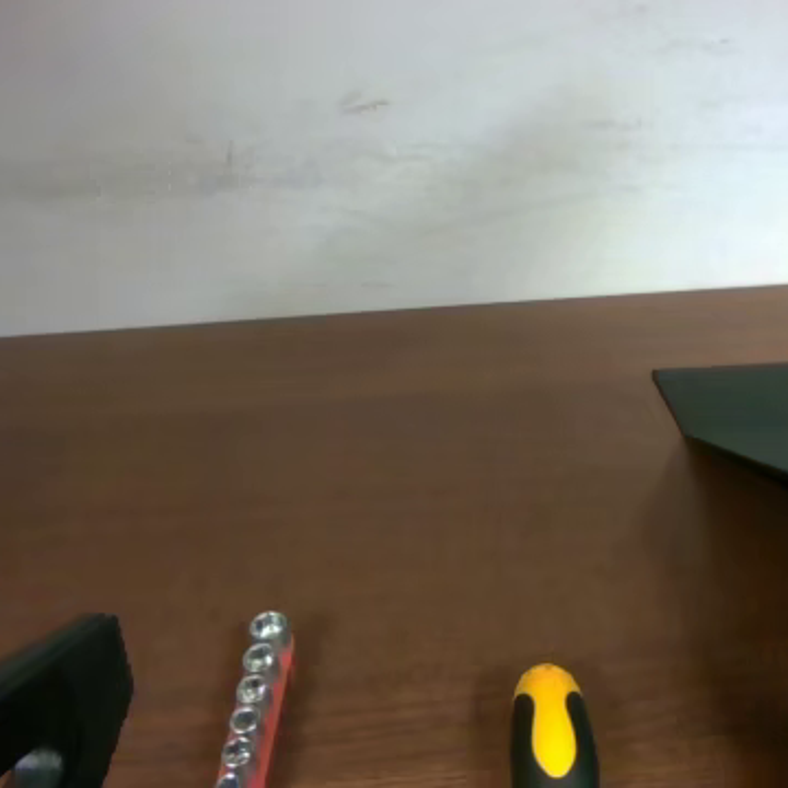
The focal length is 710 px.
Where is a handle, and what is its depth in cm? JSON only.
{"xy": [550, 732], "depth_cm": 23.4}
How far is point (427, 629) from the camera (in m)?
0.313
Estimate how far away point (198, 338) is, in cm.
57.4
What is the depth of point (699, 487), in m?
0.391
